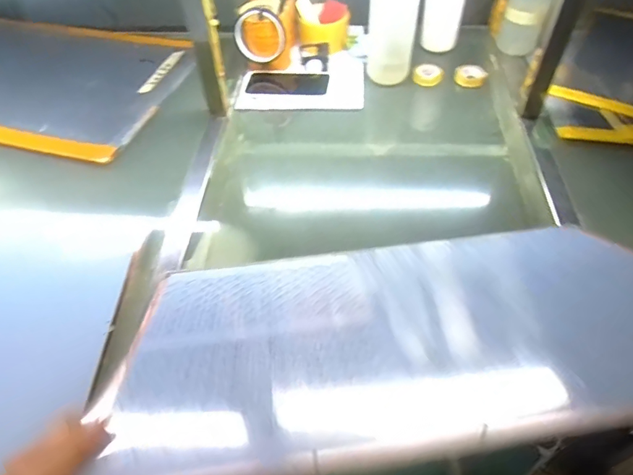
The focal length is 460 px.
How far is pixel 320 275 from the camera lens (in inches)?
20.42

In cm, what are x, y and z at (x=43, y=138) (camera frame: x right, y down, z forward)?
(-42.8, -15.4, 72.3)

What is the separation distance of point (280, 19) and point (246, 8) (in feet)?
0.204

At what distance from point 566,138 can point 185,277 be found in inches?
23.86

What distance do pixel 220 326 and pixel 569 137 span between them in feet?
1.999

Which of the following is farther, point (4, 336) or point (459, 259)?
point (4, 336)

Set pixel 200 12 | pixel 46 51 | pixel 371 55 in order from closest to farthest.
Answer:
1. pixel 200 12
2. pixel 371 55
3. pixel 46 51

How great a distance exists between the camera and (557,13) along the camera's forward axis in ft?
2.078

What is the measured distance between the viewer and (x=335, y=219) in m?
0.911

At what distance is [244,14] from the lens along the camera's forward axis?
78.2 cm

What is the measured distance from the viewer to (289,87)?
86.3cm

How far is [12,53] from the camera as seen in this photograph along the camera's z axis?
3.048 ft

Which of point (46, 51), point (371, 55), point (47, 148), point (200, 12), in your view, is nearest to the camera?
point (200, 12)

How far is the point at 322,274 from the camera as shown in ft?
1.704

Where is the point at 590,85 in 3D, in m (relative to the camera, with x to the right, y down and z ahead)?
(0.492, -0.272, 0.851)

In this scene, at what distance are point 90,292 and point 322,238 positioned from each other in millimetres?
445

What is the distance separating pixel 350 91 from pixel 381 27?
10.8cm

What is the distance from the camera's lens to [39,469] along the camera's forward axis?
27.1 centimetres

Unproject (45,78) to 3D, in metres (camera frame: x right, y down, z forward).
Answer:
(-0.517, -0.301, 0.880)

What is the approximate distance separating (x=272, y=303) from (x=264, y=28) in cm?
52.0

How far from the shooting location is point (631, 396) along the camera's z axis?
50.3 cm

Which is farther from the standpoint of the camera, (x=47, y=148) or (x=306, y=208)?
(x=306, y=208)

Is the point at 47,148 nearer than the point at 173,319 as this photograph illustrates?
No
